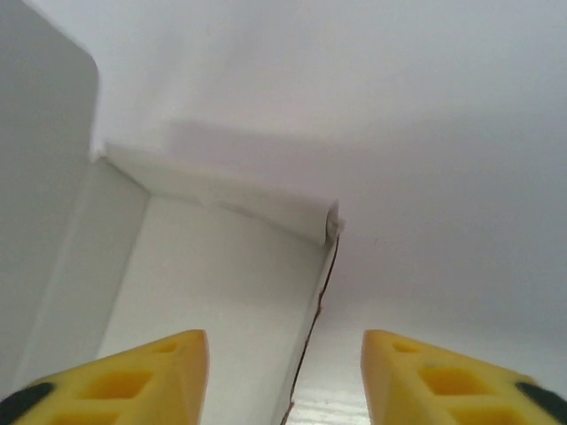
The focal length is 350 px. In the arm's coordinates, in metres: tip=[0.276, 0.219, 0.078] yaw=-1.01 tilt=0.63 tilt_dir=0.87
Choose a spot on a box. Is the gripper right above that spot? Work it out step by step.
Box: at (133, 248)
Going straight down, the gripper lands at: (318, 312)
Gap right in the image ≈ -0.092 m
Gap up in the image ≈ 0.029 m
Image right, in the arm's axes = (cos(yaw), sin(yaw)) = (cos(-1.01), sin(-1.01)) = (0.532, -0.847)
Image up, in the arm's axes = (-sin(yaw), cos(yaw)) = (0.847, 0.532)
Move = gap right × image right + gap up × image up = -0.092 × (0.532, -0.847) + 0.029 × (0.847, 0.532) = (-0.024, 0.093) m
New position = tip + move = (0.276, 0.219) + (-0.024, 0.093) = (0.252, 0.312) m
Length of the move = √((-0.024)² + 0.093²) = 0.096 m
Lined up (within 0.02 m)? 0.096 ≥ 0.02, so no
